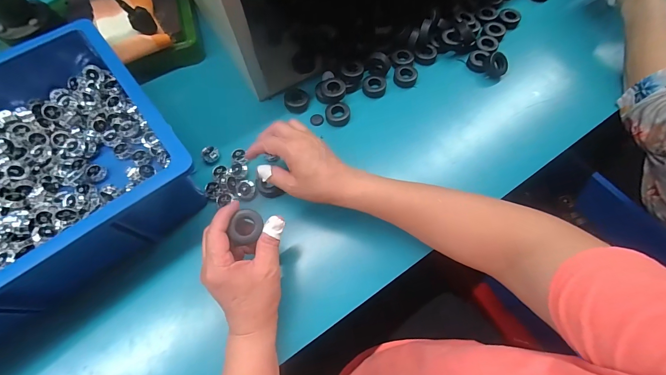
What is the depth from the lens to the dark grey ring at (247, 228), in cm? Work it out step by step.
Edge pixels: (245, 209), (245, 245)
Physical size parallel to the image plane ≈ 4.0 cm
Size in pixels = 245 - 209 = 36 px
Focal length ≈ 300 px
Distance from the camera = focal length * physical size / size in pixels = 300 * 4.0 / 36 = 33.3 cm
